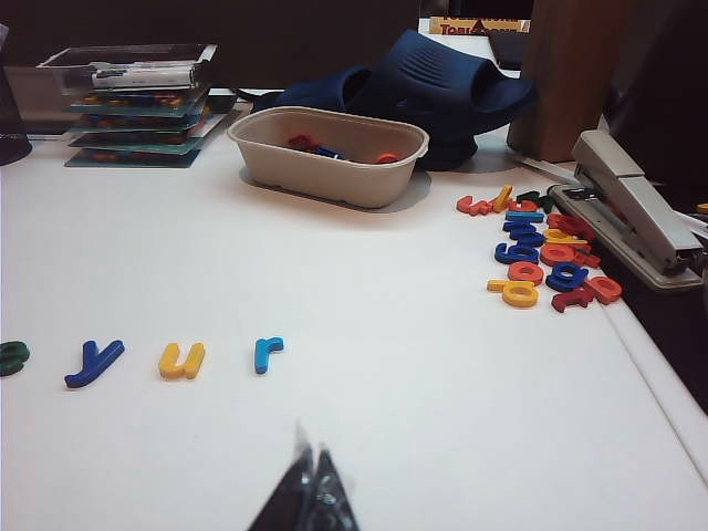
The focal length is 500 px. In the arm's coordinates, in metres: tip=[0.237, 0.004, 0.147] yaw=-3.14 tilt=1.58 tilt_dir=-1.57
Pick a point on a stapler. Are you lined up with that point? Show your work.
Stapler: at (631, 221)
Where the gripper would land if lowered straight down: below the picture
Error right in the picture ≈ 0.206 m
Error up in the picture ≈ 0.286 m
Picture right, in the arm's axes = (cos(yaw), sin(yaw)) = (cos(-3.14), sin(-3.14)) = (-1.000, -0.002)
Picture up, in the arm's axes = (-sin(yaw), cos(yaw)) = (0.002, -1.000)
Move = error right × picture right + error up × picture up = 0.206 × (-1.000, -0.002) + 0.286 × (0.002, -1.000) = (-0.205, -0.286) m
Target = tip + move = (0.237, 0.004) + (-0.205, -0.286) = (0.032, -0.282) m
Length of the move = √((-0.205)² + (-0.286)²) = 0.352 m
Lined up (within 0.02 m)? 0.352 ≥ 0.02, so no
